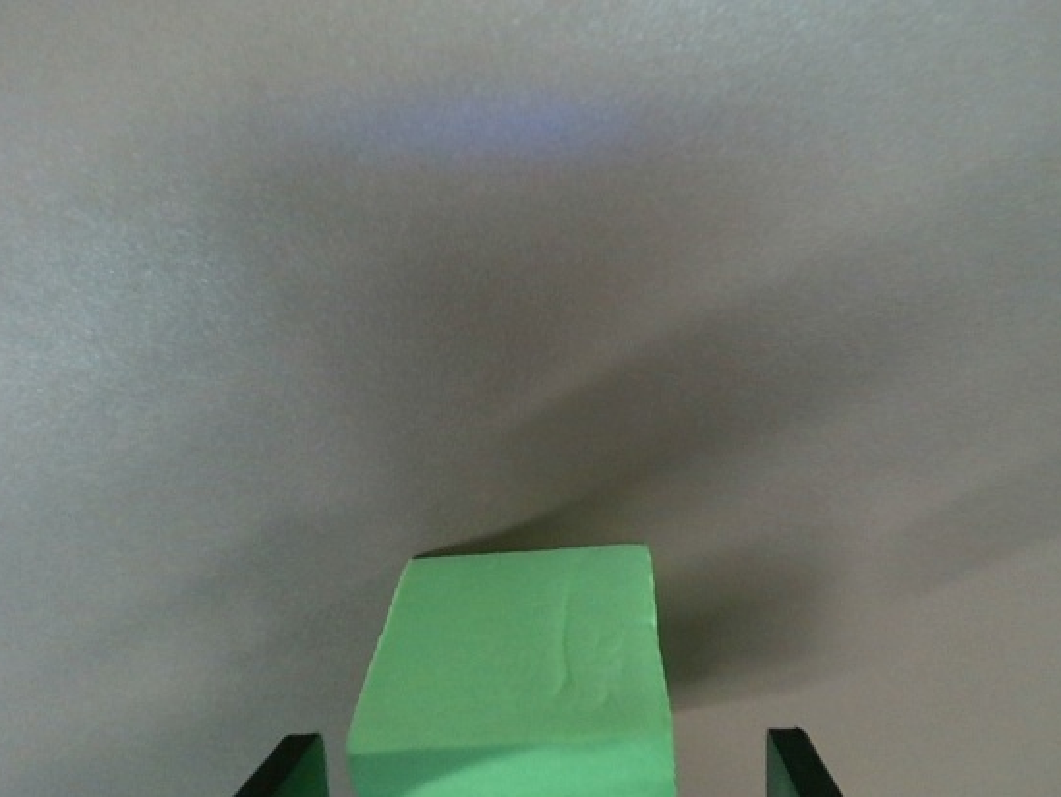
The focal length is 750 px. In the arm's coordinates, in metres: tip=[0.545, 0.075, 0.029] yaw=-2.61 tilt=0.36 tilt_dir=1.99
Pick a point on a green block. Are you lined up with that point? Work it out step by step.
Green block: pixel (513, 753)
Going straight down, the gripper lands at: (548, 739)
Gap right in the picture ≈ -0.002 m
Gap up in the picture ≈ 0.028 m
Picture right, in the arm's axes = (cos(yaw), sin(yaw)) = (cos(-2.61), sin(-2.61)) = (-0.862, -0.507)
Picture up, in the arm's axes = (-sin(yaw), cos(yaw)) = (0.507, -0.862)
Move = gap right × picture right + gap up × picture up = -0.002 × (-0.862, -0.507) + 0.028 × (0.507, -0.862) = (0.016, -0.023) m
Target = tip + move = (0.545, 0.075) + (0.016, -0.023) = (0.561, 0.052) m
Distance to move = √(0.016² + (-0.023)²) = 0.028 m
Lined up (within 0.02 m)? 0.028 ≥ 0.02, so no
